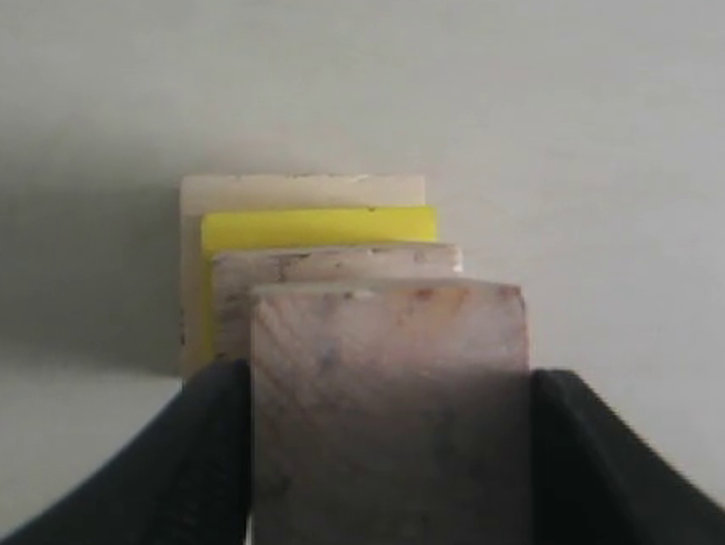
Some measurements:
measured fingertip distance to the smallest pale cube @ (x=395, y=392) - 13 mm
